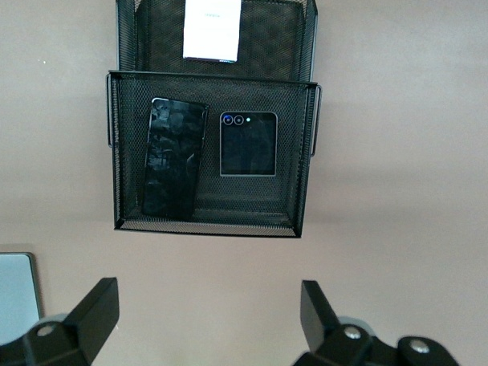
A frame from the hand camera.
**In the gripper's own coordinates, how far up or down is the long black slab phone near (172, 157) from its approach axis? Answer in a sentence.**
You'd move 54 mm up.

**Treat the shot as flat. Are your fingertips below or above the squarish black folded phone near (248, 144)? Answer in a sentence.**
The fingertips appear below the squarish black folded phone near (248, 144) in the shot.

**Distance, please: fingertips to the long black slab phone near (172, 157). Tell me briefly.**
253 mm away.

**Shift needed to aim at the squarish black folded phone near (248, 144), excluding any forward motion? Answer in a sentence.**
Jog 32 mm right and 71 mm up.

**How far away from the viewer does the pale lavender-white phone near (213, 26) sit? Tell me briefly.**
Depth: 425 mm.

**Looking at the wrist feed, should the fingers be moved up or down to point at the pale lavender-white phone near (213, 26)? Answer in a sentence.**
Nudge it up.

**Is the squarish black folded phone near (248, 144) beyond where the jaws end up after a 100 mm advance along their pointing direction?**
yes

